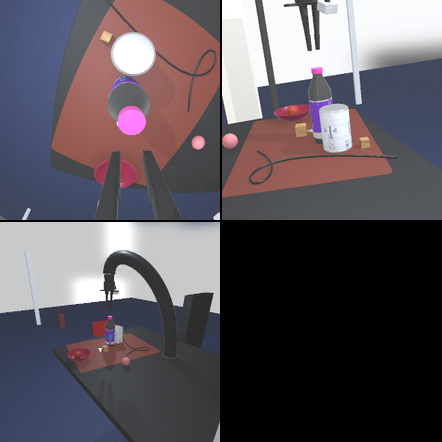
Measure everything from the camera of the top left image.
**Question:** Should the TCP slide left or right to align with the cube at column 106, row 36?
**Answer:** My answer: left.

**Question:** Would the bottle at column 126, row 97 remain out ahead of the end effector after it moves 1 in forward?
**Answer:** yes

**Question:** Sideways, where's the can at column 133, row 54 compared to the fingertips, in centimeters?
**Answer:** From here, 1.0 cm to the right.

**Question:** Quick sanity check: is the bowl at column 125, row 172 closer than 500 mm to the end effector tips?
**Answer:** yes

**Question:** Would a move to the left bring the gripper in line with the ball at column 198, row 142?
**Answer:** no

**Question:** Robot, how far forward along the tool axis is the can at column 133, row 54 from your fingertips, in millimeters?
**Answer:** 136 mm ahead.

